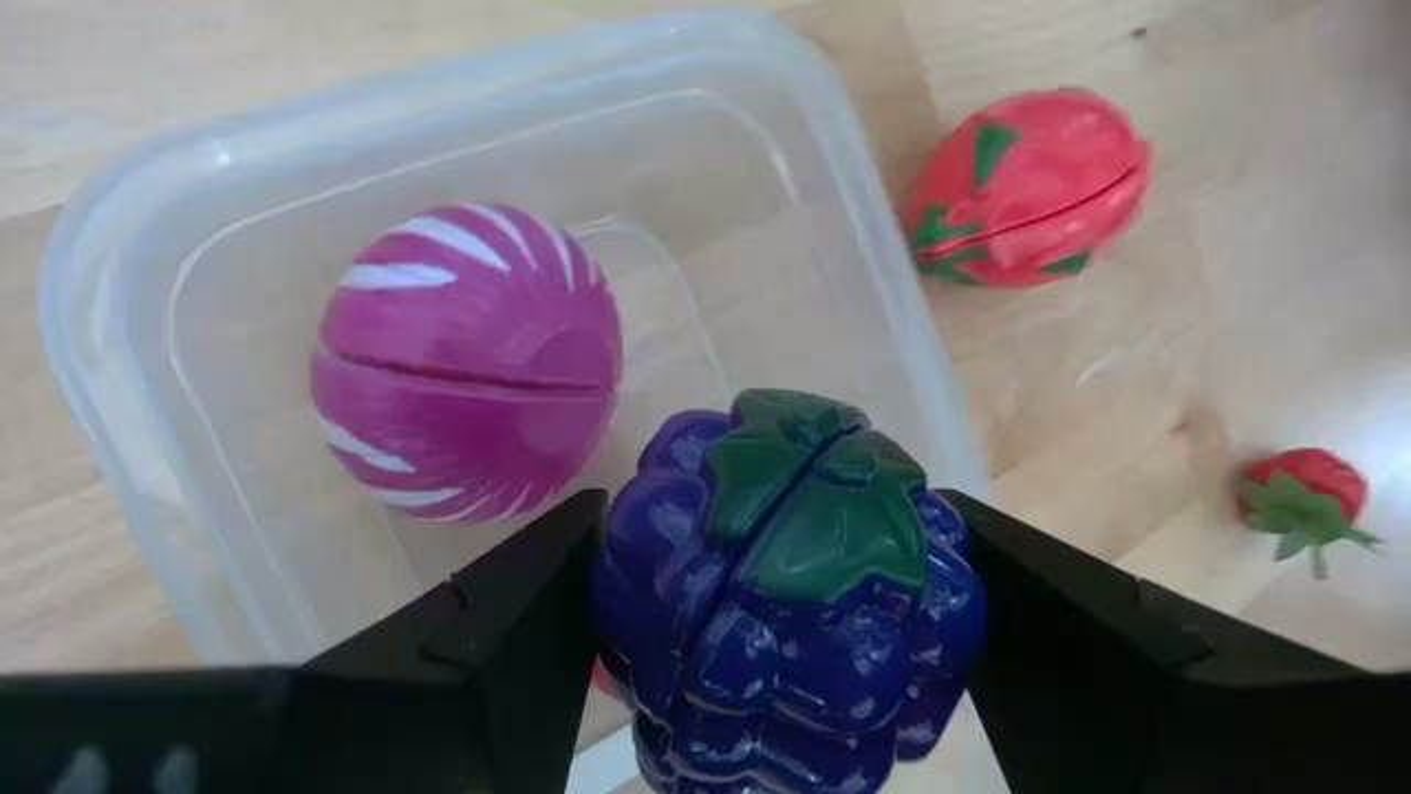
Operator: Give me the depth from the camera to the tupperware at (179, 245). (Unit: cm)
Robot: 13.3 centimetres
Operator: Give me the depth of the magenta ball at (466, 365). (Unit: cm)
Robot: 10.7 centimetres
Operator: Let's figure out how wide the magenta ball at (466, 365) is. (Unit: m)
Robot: 0.049 metres
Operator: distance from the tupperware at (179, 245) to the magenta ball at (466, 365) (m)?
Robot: 0.072 metres
